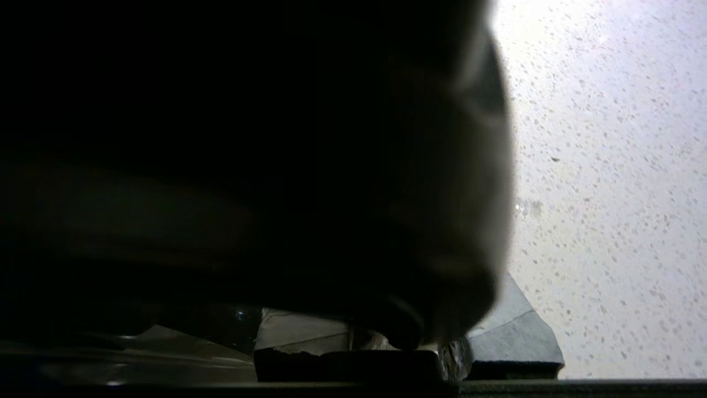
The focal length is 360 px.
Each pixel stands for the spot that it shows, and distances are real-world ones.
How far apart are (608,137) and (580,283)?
0.366 feet

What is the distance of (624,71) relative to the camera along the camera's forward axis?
27.3cm

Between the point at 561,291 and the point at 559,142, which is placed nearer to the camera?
the point at 561,291

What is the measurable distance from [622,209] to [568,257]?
5.3 centimetres

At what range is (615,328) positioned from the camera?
199mm

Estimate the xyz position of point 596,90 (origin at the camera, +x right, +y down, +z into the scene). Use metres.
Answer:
(0.182, -0.086, 0.267)

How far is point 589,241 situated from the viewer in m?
0.219

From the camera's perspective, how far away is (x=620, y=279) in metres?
0.209

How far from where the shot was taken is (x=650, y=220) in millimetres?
224

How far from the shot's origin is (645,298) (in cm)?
20.5

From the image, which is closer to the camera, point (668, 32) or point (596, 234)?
point (596, 234)

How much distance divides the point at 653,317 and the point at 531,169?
0.108 metres

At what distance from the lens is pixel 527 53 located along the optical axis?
0.283m

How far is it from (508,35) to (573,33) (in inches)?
2.10

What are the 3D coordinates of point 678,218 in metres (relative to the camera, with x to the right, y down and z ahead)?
(0.204, 0.009, 0.224)

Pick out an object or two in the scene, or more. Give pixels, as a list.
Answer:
- dark kettle [277, 165]

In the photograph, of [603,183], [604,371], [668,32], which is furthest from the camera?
[668,32]

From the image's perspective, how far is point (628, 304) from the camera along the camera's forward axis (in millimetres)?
204
